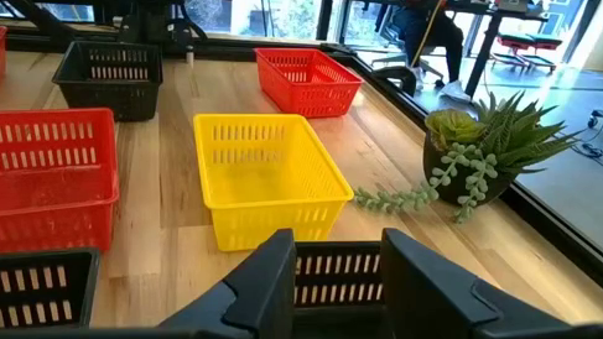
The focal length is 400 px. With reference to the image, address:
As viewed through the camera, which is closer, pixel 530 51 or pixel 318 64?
pixel 318 64

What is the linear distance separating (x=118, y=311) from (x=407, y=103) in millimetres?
538

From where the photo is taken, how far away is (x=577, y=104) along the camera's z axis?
420.7 cm

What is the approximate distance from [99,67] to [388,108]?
17.54 inches

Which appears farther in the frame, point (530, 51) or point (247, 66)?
point (530, 51)

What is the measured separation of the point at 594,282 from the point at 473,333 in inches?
15.26

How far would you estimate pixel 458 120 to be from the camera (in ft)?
1.397

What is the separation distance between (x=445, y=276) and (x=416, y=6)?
2965 mm

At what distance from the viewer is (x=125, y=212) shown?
350 millimetres

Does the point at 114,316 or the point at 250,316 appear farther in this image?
the point at 114,316

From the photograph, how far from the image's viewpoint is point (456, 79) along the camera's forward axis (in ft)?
12.089

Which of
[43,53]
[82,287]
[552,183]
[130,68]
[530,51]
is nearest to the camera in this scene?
[82,287]

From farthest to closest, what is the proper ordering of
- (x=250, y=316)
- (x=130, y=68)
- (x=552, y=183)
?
(x=552, y=183) > (x=130, y=68) > (x=250, y=316)

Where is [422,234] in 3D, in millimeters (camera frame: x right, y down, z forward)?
(116, 62, 382)

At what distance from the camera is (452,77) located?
3644 millimetres

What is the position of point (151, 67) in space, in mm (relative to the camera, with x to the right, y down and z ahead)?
(-218, -149, 590)

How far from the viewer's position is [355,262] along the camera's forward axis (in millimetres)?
276

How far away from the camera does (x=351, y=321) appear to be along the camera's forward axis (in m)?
0.282

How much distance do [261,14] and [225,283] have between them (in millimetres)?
3808

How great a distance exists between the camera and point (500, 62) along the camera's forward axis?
5.106m

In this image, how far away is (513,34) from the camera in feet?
15.546

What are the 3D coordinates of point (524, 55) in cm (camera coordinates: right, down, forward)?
(278.9, -143.2, 501.7)

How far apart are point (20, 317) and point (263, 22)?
3678mm
